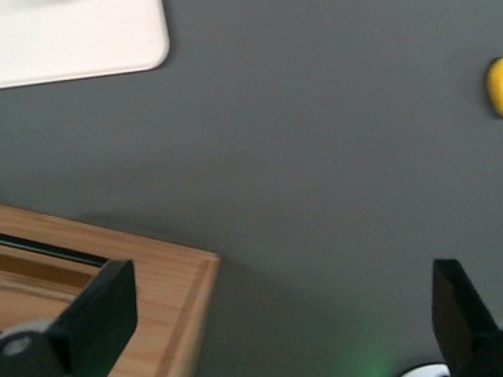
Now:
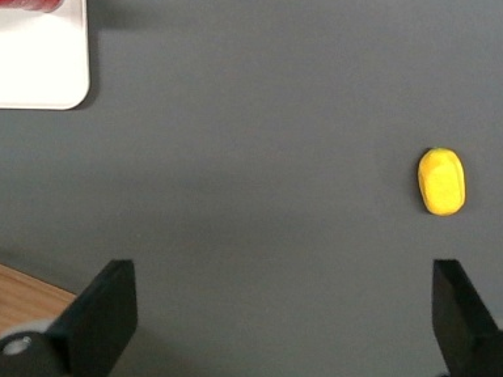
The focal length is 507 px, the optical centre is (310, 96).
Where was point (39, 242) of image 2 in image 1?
[138, 201]
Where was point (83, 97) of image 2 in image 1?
[164, 55]
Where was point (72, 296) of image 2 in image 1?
[178, 246]
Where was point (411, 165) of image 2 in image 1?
[483, 75]
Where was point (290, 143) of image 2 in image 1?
[367, 71]
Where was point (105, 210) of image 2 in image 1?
[197, 161]
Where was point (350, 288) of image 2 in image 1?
[436, 199]
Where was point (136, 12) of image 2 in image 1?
out of view
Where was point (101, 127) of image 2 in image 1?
[183, 82]
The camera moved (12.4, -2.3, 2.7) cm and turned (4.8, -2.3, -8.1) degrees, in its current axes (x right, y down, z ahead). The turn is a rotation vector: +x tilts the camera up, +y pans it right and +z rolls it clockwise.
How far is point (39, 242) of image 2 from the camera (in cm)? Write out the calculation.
Match in image 1: (138, 201)
Lens distortion: small
Corrected for the turn = (138, 201) rotated by (-4.8, 2.3, 8.1) degrees = (141, 220)
Parallax in x = 141 - 39 = 102 px
Pixels from centre = 141 - 310 = -169 px
Depth = (focal length · move right - pixels from centre · move ahead) / parallax = (507 · 12.4 - (-169) · 2.7) / 102 = (6286.8 - (-456.3)) / 102 = 6743.1 / 102 = 66.1 cm
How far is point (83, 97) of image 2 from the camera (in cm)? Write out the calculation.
Match in image 1: (164, 55)
Lens distortion: small
Corrected for the turn = (164, 55) rotated by (-4.8, 2.3, 8.1) degrees = (191, 79)
Parallax in x = 191 - 83 = 108 px
Pixels from centre = 191 - 310 = -119 px
Depth = (focal length · move right - pixels from centre · move ahead) / parallax = (507 · 12.4 - (-119) · 2.7) / 108 = (6286.8 - (-321.3)) / 108 = 6608.1 / 108 = 61.2 cm
